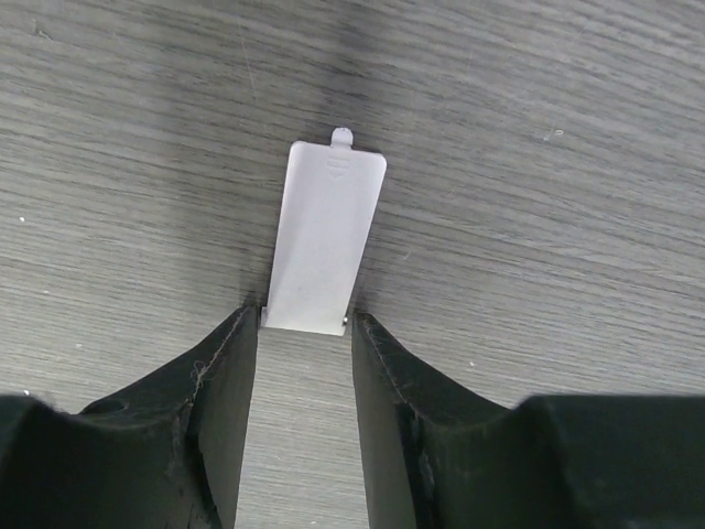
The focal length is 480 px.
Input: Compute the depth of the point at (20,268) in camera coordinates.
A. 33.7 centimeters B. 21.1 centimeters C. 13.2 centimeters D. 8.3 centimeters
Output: C. 13.2 centimeters
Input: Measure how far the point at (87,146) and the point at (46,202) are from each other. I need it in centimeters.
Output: 2.2 centimeters
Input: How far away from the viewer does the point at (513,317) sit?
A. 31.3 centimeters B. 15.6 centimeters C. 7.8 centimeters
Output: B. 15.6 centimeters
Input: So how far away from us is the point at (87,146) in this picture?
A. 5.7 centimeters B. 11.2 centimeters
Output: B. 11.2 centimeters
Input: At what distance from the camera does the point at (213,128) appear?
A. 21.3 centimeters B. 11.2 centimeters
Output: B. 11.2 centimeters
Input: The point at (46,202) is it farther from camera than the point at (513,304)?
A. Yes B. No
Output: B. No
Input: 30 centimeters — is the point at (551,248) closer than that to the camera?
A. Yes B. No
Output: A. Yes
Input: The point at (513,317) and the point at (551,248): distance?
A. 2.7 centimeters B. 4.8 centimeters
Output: A. 2.7 centimeters
